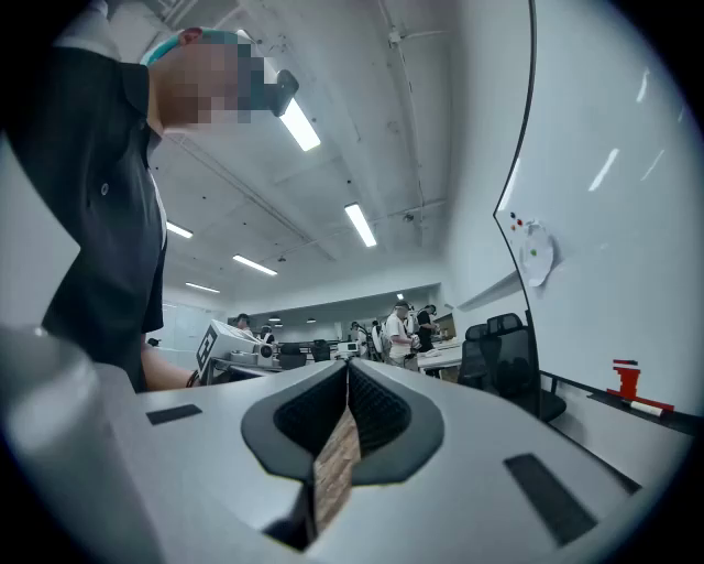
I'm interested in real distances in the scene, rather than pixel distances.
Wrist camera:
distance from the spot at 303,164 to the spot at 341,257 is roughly 9.5 feet
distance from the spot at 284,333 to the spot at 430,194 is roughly 18.3 feet
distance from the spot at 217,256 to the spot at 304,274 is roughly 9.1 feet
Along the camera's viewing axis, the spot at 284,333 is 17.2 feet out.
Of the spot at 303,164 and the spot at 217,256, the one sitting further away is the spot at 217,256.
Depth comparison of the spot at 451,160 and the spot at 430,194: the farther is the spot at 430,194.
